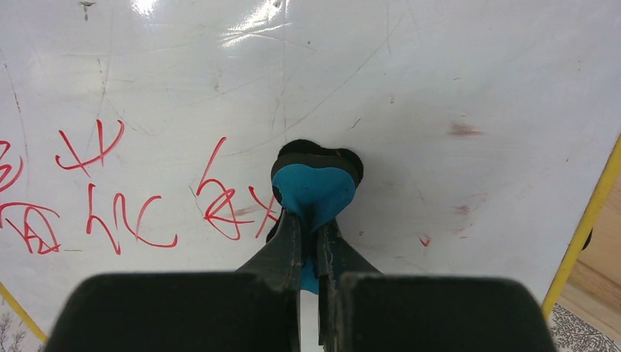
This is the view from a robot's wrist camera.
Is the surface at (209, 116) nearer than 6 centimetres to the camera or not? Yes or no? No.
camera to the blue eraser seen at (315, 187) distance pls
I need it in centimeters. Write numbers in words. Twelve centimetres.
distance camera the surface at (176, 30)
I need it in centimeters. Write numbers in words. Twelve centimetres.
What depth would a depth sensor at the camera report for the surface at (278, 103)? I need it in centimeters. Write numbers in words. Thirteen centimetres.
